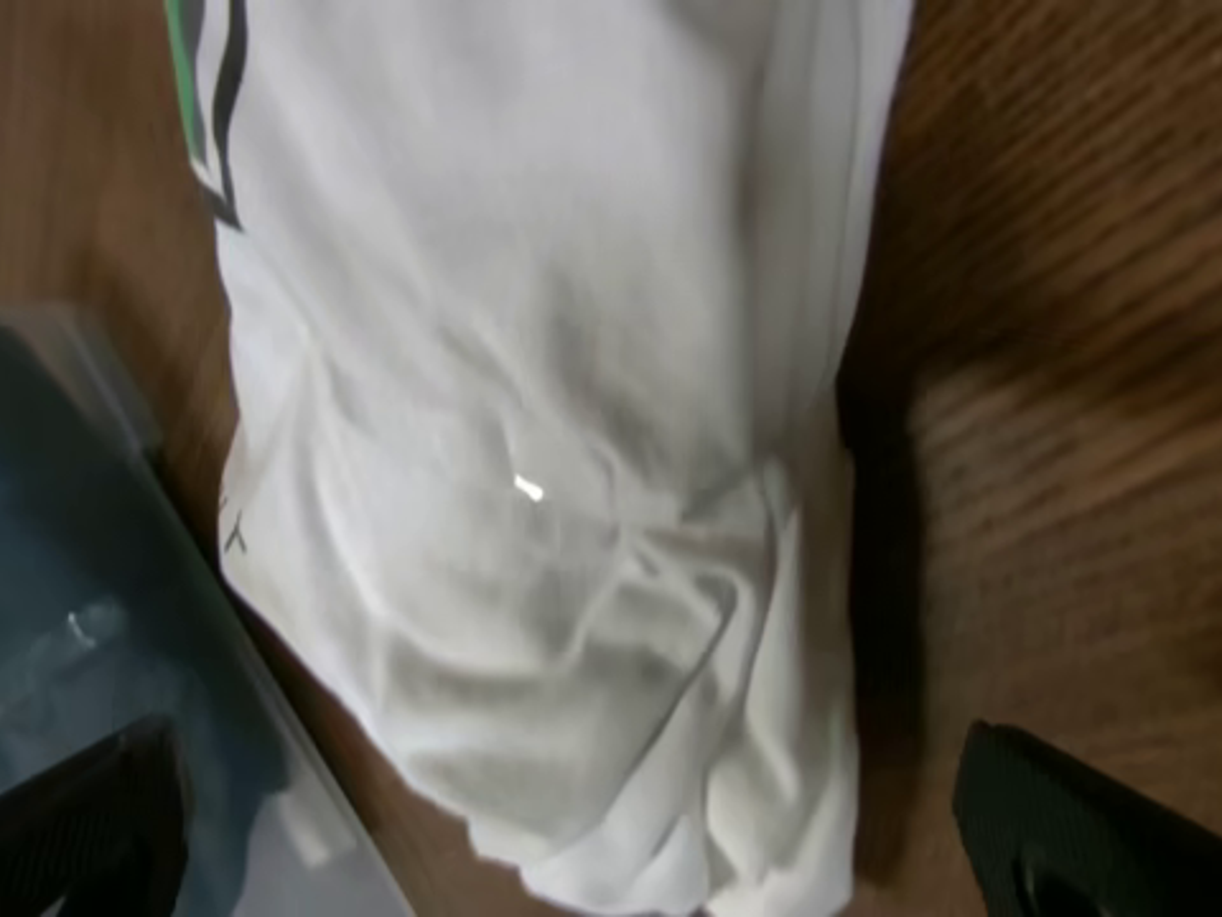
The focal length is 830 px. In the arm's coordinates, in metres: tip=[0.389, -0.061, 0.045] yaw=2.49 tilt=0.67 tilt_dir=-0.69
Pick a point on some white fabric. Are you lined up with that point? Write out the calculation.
White fabric: pixel (553, 182)
Spot straight below the gripper: (752, 615)
Offset right in the picture ≈ -0.027 m
Offset up in the picture ≈ 0.060 m
Picture right, in the arm's axes = (cos(yaw), sin(yaw)) = (cos(2.49), sin(2.49)) = (-0.795, 0.606)
Picture up, in the arm's axes = (-sin(yaw), cos(yaw)) = (-0.606, -0.795)
Move = offset right × picture right + offset up × picture up = -0.027 × (-0.795, 0.606) + 0.060 × (-0.606, -0.795) = (-0.015, -0.064) m
Target = tip + move = (0.389, -0.061) + (-0.015, -0.064) = (0.374, -0.125) m
Distance to move = √((-0.015)² + (-0.064)²) = 0.066 m
Lined up (within 0.02 m)? 0.066 ≥ 0.02, so no
